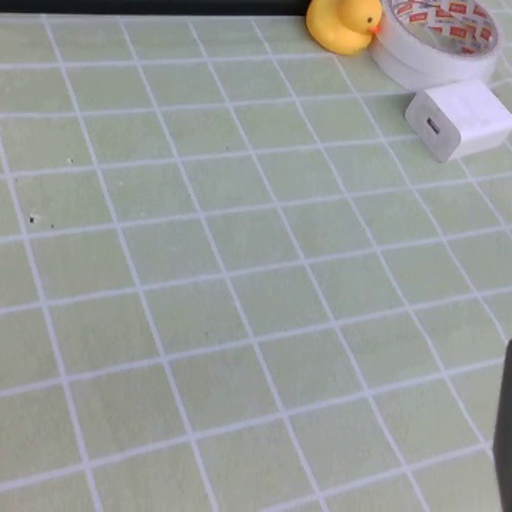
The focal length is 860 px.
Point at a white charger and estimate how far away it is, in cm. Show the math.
Location: (459, 119)
Edge pixels: (414, 131), (504, 106)
Size in pixels = sqrt((504 - 414)**2 + (131 - 106)**2) = 93 px
True size ~ 6.1 cm
Distance from the camera = focal length * true size / size in pixels = 860 * 6.1 / 93 = 56.4 cm
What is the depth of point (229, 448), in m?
0.387
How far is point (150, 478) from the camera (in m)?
0.368
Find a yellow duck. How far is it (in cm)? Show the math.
Location: (342, 26)
Edge pixels: (306, 22), (379, 22)
Size in pixels = 379 - 306 = 73 px
True size ~ 5.0 cm
Distance from the camera = focal length * true size / size in pixels = 860 * 5.0 / 73 = 58.9 cm
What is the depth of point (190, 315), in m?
0.426
